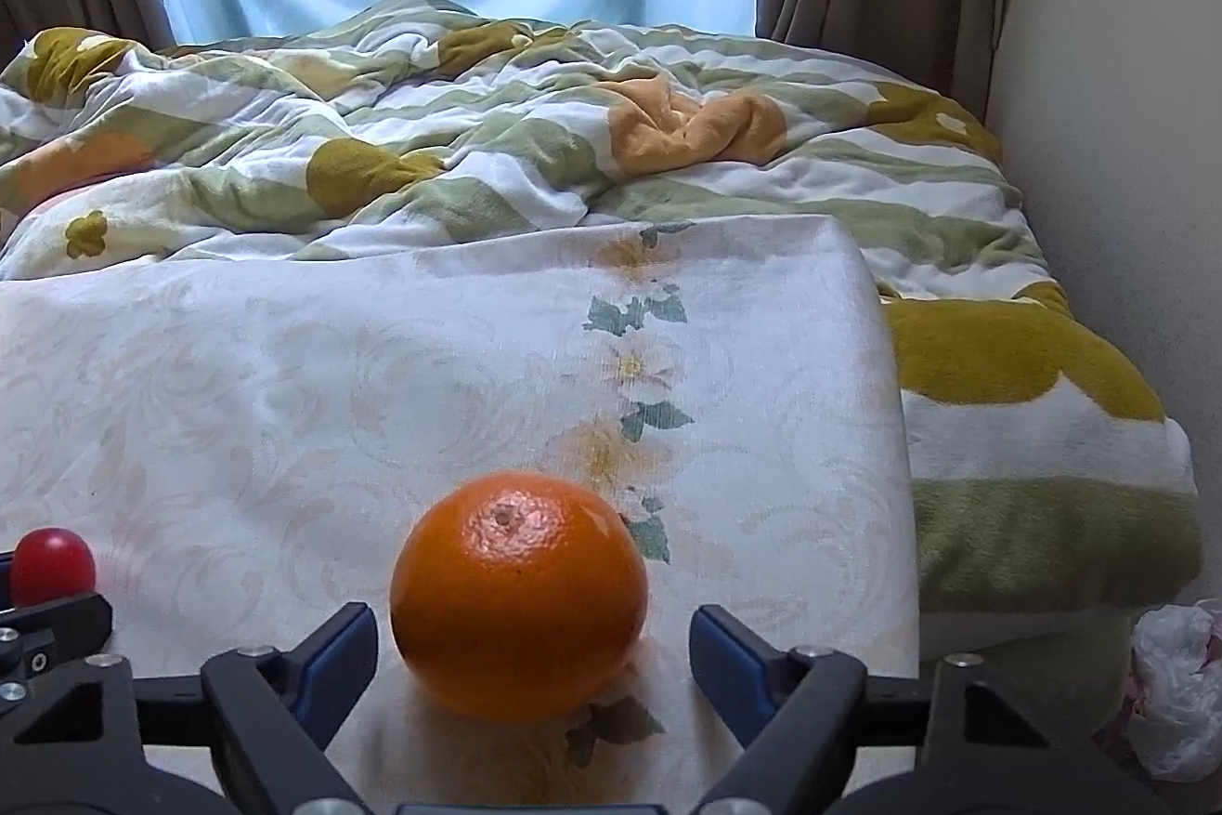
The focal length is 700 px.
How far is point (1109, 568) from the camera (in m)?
0.276
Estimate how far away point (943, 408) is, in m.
0.333
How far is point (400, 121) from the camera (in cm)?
79.9
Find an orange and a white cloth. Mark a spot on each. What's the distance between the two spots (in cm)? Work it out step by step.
Orange: pixel (517, 584), depth ≈ 13.3 cm
White cloth: pixel (243, 432), depth ≈ 22.0 cm
Gap across the image ≈ 9.9 cm
Depth gap = 22.0 - 13.3 = 8.7 cm
Straight-line distance = sqrt(gap across the image^2 + depth gap^2) = sqrt(9.9^2 + 8.7^2) = 13.2 cm
